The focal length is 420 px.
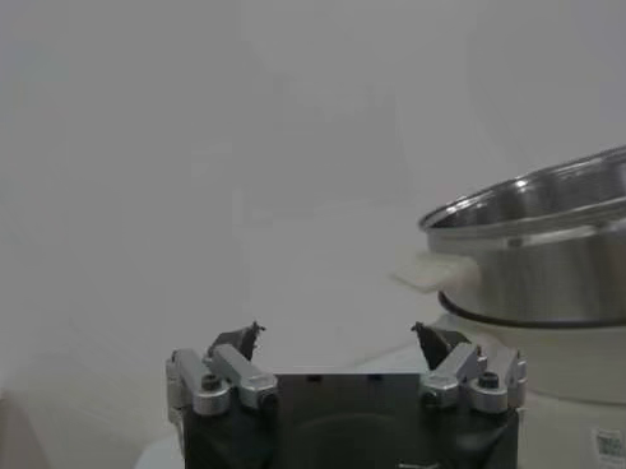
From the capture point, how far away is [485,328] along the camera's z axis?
298 millimetres

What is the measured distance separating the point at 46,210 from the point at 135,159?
0.150 metres

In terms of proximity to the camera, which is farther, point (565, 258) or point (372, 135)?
point (372, 135)

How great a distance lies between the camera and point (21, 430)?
0.642 meters

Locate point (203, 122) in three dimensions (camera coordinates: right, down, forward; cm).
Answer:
(-16.1, -16.4, 61.9)

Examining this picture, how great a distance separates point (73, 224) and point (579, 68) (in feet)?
2.660

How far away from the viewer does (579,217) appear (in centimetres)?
23.5

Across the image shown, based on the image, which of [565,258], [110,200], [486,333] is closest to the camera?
[565,258]

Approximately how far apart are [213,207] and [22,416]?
437mm

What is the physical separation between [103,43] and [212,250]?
33.2 cm

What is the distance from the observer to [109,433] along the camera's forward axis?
0.654m

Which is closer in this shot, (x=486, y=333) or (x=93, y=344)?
(x=486, y=333)

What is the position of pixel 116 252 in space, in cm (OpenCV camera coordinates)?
(-29.4, 2.8, 62.8)

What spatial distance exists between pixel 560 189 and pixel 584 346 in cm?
26.3

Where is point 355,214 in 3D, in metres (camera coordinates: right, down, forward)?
(0.065, -0.031, 0.652)

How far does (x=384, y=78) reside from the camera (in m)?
0.632

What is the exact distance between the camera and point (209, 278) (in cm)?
64.5

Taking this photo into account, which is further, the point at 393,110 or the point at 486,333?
the point at 393,110

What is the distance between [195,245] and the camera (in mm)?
637

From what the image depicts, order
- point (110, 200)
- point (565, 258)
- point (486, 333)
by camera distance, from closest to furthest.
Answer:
point (565, 258), point (486, 333), point (110, 200)

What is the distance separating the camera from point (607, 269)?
0.233 metres

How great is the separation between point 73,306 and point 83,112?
286mm

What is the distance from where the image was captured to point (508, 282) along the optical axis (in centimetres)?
27.3
